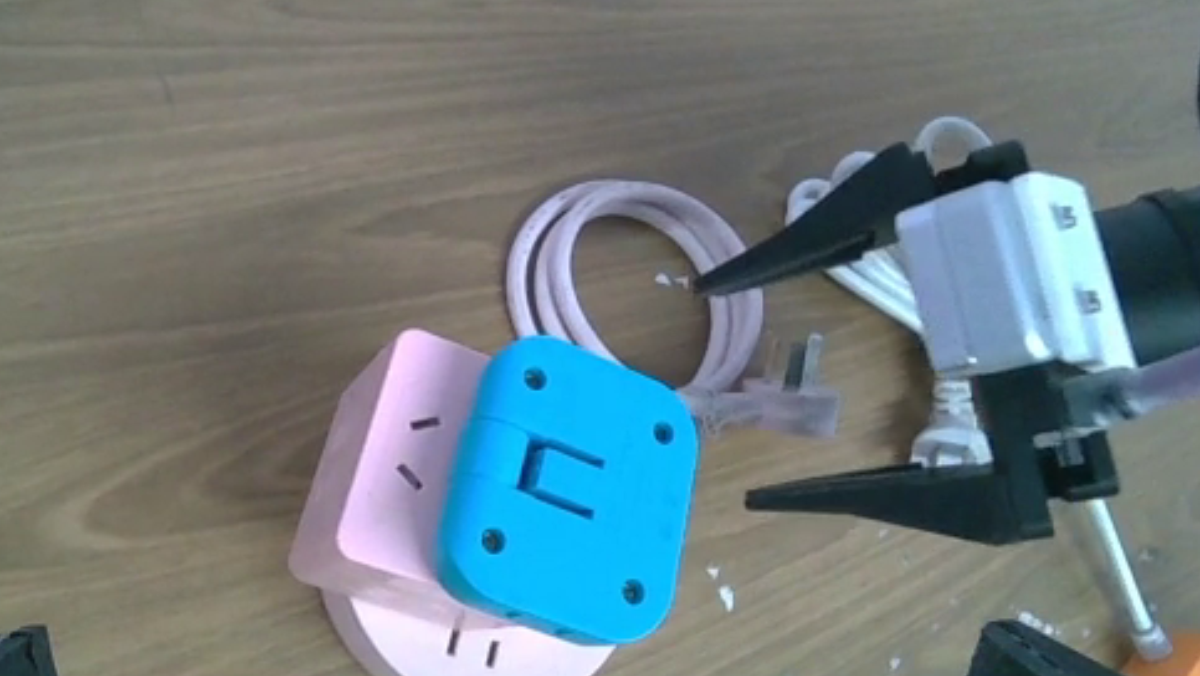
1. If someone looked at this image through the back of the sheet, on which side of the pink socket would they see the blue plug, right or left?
left
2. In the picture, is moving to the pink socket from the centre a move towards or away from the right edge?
away from
